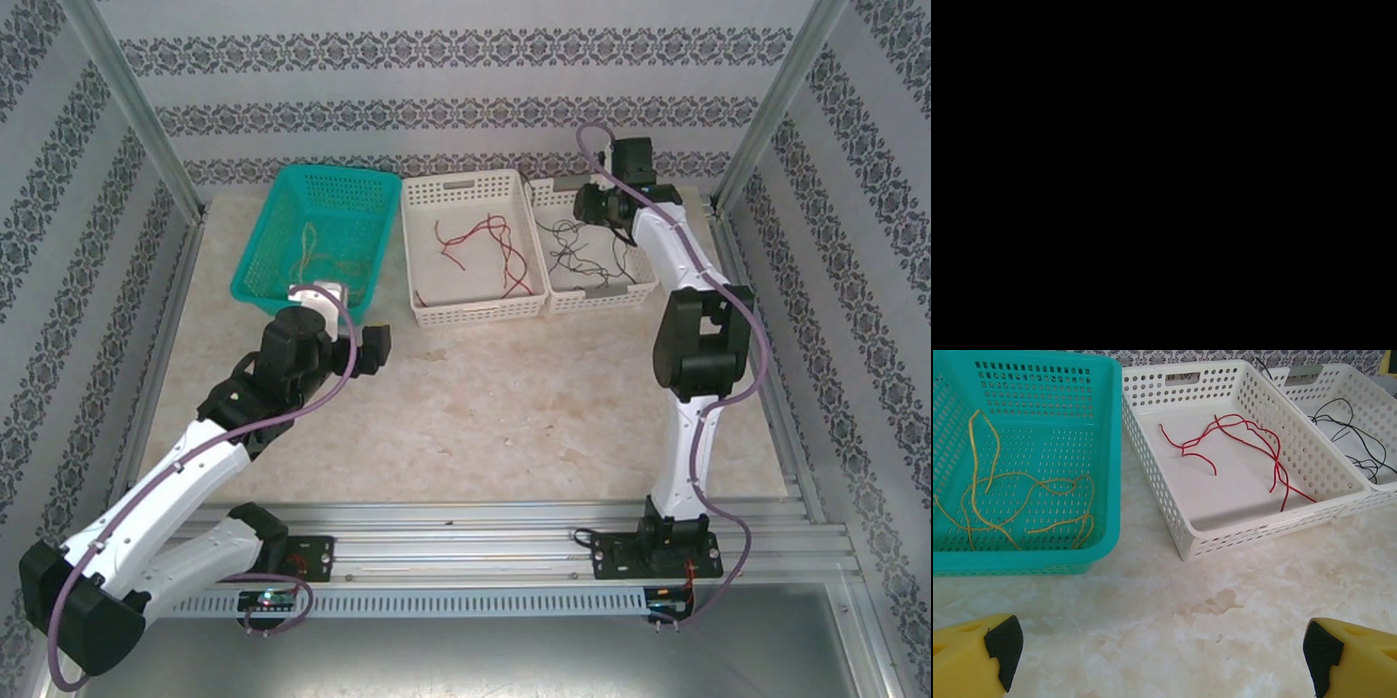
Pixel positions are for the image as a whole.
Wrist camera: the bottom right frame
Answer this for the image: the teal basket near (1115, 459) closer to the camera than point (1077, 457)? Yes.
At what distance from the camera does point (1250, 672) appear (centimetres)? 29.8 centimetres.
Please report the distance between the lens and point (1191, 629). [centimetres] 31.7 centimetres.
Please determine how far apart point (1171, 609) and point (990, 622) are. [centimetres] 26.1 centimetres.
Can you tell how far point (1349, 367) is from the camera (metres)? 0.551 metres.
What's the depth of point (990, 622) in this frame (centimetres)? 8.3 centimetres.
